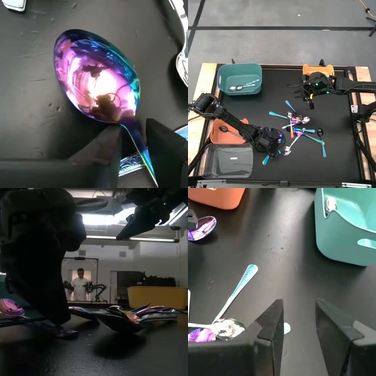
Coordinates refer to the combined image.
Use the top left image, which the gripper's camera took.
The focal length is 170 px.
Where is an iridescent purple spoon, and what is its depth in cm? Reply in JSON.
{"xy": [97, 78], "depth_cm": 8.7}
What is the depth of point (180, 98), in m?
0.12
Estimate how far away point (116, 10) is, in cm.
11.9
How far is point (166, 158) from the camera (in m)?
0.07
